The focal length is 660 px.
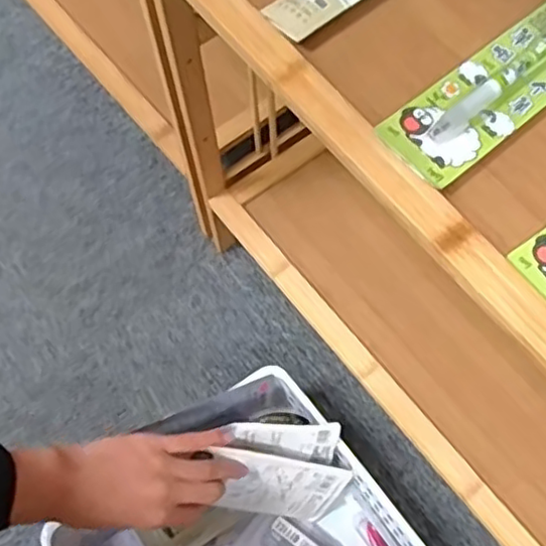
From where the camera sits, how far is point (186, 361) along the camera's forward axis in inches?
27.54

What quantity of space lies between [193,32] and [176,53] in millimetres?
20

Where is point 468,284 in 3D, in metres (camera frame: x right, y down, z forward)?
(0.094, 0.006, 0.312)

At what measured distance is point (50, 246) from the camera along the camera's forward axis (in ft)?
2.491

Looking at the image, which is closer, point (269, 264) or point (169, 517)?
point (169, 517)

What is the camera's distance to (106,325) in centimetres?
71.9

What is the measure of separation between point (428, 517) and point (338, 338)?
8.02 inches

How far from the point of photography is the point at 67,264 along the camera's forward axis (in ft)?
2.461

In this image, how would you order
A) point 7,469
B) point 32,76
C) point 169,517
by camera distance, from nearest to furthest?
point 7,469
point 169,517
point 32,76

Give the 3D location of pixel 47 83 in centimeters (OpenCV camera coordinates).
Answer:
(-27.3, -23.0, 84.7)

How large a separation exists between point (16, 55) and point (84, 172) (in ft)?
0.655

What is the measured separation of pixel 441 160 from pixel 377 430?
0.392 m

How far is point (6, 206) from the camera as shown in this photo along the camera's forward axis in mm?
773

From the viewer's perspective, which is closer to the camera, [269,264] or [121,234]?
[269,264]

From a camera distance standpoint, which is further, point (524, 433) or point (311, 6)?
point (524, 433)

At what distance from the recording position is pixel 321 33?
37.6 centimetres

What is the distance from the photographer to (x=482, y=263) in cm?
31.4

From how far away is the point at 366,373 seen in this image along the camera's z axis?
0.573m

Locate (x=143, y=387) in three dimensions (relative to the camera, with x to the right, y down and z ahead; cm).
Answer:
(-13.3, 11.9, 68.7)

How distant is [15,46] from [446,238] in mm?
730

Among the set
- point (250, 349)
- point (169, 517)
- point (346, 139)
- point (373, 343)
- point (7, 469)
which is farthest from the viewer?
point (250, 349)

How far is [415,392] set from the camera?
0.566m

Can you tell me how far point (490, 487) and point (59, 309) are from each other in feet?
1.547
